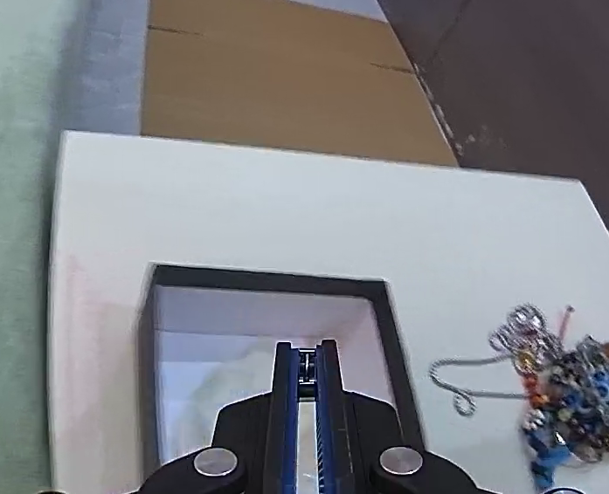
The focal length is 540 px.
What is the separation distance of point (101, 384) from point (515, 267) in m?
0.288

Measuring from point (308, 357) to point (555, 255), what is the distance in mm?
338

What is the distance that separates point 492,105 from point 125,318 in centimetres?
102.8

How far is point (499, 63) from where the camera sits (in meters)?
1.060

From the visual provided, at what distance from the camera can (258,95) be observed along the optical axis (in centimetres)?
108.0

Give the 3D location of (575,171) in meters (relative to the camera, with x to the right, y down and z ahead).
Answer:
(0.488, -0.132, 0.877)

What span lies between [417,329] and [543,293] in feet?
0.400

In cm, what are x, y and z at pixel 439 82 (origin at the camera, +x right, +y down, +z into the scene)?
(33.2, -40.3, 125.4)

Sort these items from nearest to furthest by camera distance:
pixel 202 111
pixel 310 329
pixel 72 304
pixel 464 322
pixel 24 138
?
pixel 72 304 < pixel 310 329 < pixel 24 138 < pixel 464 322 < pixel 202 111

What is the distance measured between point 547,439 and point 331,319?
0.516 ft

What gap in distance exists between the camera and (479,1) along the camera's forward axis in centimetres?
110.5

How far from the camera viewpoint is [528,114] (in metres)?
0.985

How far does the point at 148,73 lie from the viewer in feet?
3.294

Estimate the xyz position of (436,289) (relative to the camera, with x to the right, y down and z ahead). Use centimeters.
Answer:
(8.3, 2.7, 33.4)

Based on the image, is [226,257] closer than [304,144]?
Yes

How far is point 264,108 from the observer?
41.92 inches

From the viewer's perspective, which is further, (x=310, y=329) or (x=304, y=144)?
(x=304, y=144)

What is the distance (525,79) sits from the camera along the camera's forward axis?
98.7cm

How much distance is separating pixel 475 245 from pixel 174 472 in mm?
325

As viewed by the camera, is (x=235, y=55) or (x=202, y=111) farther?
(x=235, y=55)

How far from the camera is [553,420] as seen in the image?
29.2 centimetres

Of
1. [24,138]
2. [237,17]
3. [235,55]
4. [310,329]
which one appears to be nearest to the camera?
[310,329]

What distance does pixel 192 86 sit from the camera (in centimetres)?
102.9
